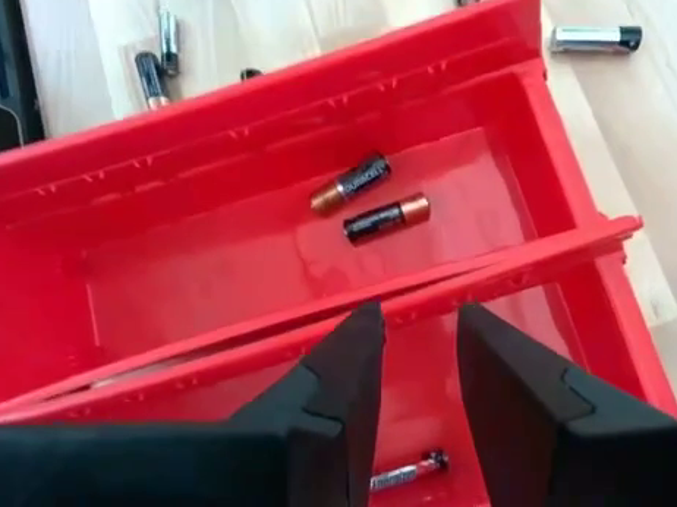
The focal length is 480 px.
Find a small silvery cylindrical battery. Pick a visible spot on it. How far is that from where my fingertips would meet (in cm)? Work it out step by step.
Where the fingertips would meet: at (425, 321), depth: about 10.9 cm
Small silvery cylindrical battery: at (572, 38), depth: about 28.1 cm
Ahead = object depth - fingertip depth = 28.1 - 10.9 = 17.2 cm
Right of the fingertips: about 10.4 cm
Down from the fingertips: about -13.8 cm
Straight-line distance = sqrt(ahead^2 + right^2 + down^2) = sqrt(17.2^2 + 10.4^2 + (-13.8)^2) = 24.4 cm
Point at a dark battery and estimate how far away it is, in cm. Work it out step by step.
Location: (405, 213)
Edges: (344, 233), (428, 205)
Apparent size = sqrt((428 - 344)^2 + (233 - 205)^2) = 89 px
Physical size: about 4.9 cm
Distance = focal length * physical size / apparent size = 480 * 4.9 / 89 = 26.4 cm
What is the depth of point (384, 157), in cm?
28.3
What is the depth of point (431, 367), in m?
0.261
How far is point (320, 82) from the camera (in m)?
0.198
